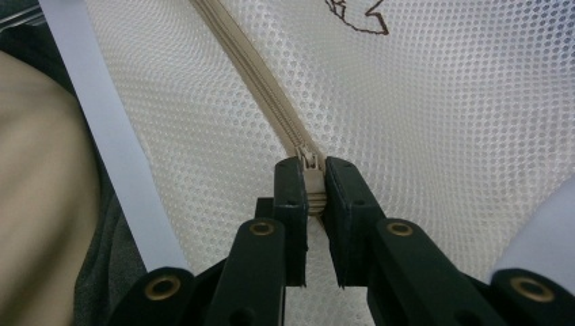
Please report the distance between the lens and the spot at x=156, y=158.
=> The camera is separated from the spot at x=156, y=158 by 129 millimeters.
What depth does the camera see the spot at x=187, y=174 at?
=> The spot at x=187, y=174 is at a depth of 118 millimeters.
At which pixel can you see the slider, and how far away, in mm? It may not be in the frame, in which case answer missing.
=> x=311, y=163, 100 millimeters
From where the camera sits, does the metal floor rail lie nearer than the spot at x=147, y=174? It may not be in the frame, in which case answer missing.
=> missing
